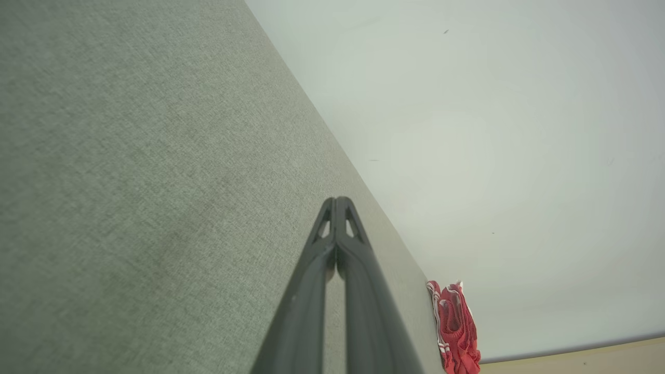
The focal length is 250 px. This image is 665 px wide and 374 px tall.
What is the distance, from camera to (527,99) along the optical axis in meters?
0.520

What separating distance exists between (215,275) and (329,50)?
0.505 meters

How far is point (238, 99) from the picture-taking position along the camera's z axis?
0.228m

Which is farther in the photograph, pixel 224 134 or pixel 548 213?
pixel 548 213

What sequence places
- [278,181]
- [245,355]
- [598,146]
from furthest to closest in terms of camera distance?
[598,146], [278,181], [245,355]

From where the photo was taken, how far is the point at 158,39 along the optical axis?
175 mm

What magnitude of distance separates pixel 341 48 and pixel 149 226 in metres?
0.507

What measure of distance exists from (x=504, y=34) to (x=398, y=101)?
0.227m

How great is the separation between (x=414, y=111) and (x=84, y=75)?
0.564 meters

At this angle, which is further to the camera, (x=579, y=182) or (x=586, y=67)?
(x=579, y=182)

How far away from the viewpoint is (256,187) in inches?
8.10

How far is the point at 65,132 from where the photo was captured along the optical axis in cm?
11.2

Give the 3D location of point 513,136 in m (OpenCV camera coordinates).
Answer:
(0.427, -0.142, 0.575)

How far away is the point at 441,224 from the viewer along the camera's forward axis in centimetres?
75.3

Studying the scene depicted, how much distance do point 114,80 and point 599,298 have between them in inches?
56.38

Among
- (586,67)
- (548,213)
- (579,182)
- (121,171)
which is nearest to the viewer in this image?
(121,171)

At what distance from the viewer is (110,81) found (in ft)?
0.449

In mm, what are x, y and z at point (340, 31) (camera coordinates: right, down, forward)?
(15, -329, 488)

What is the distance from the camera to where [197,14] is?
0.228m

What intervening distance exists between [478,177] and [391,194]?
22.9 cm

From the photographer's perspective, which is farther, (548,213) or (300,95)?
(548,213)

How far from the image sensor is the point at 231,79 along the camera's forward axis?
0.234 m

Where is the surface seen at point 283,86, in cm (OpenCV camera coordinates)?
(-6.5, -14.8, 33.3)
